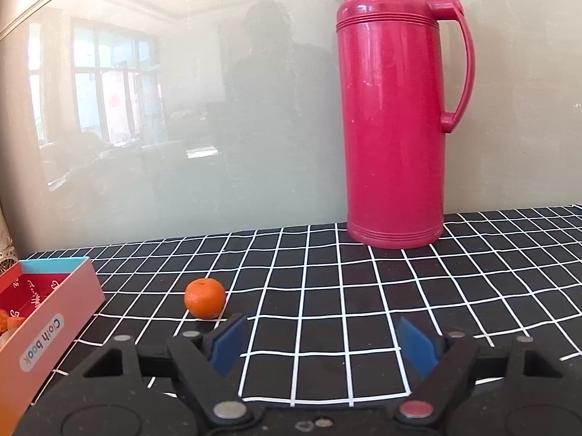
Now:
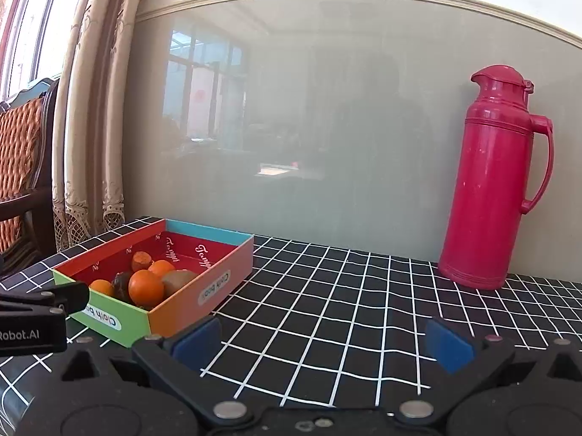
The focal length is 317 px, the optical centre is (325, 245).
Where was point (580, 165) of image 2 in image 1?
[516, 62]
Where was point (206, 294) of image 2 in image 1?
[31, 355]
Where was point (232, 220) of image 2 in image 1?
[108, 231]
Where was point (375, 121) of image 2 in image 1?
[227, 66]
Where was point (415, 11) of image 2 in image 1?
out of view
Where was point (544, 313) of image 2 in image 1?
[505, 265]
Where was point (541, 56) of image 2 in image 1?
out of view
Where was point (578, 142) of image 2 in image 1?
[507, 34]
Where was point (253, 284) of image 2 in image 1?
[102, 318]
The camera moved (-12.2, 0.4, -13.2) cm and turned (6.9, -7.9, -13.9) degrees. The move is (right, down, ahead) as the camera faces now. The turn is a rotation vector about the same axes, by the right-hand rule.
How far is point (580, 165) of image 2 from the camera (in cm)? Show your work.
Match in image 1: (516, 62)
Lens distortion: too large to triangulate
Depth by eye ≈ 49.5 cm
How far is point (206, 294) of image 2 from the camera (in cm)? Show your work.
Match in image 1: (31, 355)
Lens distortion: too large to triangulate
Depth by eye ≈ 33.1 cm
